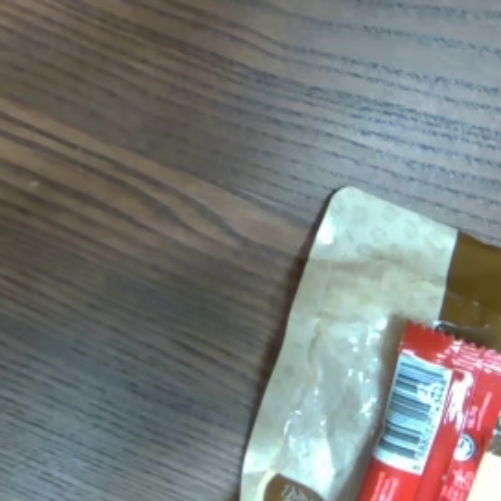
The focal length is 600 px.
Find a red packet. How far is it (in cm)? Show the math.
Position in the image: (452, 376)
Opposite edges: (381, 432), (478, 464)
Span in the image = √((478 - 381)² + (464 - 432)²) = 102 px
True span ≈ 2.9 cm
Distance = focal length × true span / span in the image = 600 × 2.9 / 102 = 17.1 cm
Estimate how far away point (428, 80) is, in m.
0.194
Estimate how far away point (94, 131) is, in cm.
20.2
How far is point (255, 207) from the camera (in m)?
0.202
